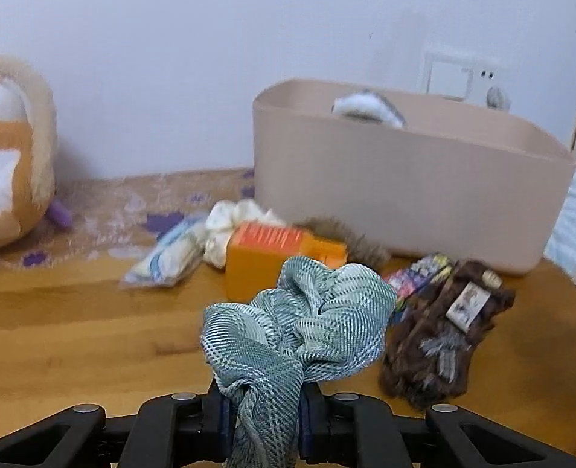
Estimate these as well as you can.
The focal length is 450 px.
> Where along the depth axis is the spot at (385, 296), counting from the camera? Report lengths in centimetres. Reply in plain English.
Looking through the camera, the spot at (385, 296) is about 14.1cm away.
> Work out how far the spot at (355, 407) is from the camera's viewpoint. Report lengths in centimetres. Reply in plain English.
The spot at (355, 407) lies at roughly 9.9cm from the camera.
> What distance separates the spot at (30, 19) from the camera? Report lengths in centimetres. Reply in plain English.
The camera is separated from the spot at (30, 19) by 40.5cm.
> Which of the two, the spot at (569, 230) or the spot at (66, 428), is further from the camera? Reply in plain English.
Given the spot at (569, 230) and the spot at (66, 428), the farther one from the lens is the spot at (569, 230).
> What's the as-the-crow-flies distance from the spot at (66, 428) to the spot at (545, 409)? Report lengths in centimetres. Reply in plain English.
Measured in 3D, the distance from the spot at (66, 428) to the spot at (545, 409) is 27.5cm.
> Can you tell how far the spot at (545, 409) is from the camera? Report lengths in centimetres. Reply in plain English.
Seen from the camera, the spot at (545, 409) lies at a depth of 23.9cm.
